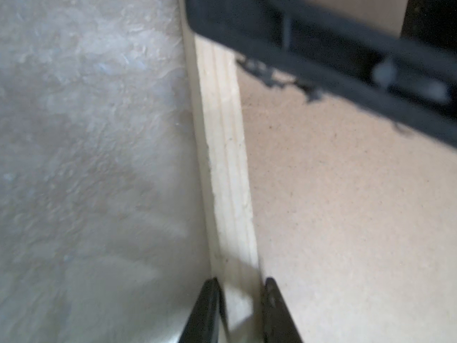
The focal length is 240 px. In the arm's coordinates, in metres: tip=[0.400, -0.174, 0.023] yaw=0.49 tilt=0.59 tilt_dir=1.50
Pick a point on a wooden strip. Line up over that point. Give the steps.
Wooden strip: at (237, 227)
Spot straight below the gripper: (239, 295)
Error right in the picture ≈ -0.002 m
Error up in the picture ≈ 0.026 m
Picture right, in the arm's axes = (cos(yaw), sin(yaw)) = (cos(0.49), sin(0.49)) = (0.882, 0.471)
Picture up, in the arm's axes = (-sin(yaw), cos(yaw)) = (-0.471, 0.882)
Move = error right × picture right + error up × picture up = -0.002 × (0.882, 0.471) + 0.026 × (-0.471, 0.882) = (-0.014, 0.022) m
Goal = tip + move = (0.400, -0.174) + (-0.014, 0.022) = (0.386, -0.152) m
Length of the move = √((-0.014)² + 0.022²) = 0.026 m
Lined up before the move (within 0.02 m)? 0.026 ≥ 0.02, so no
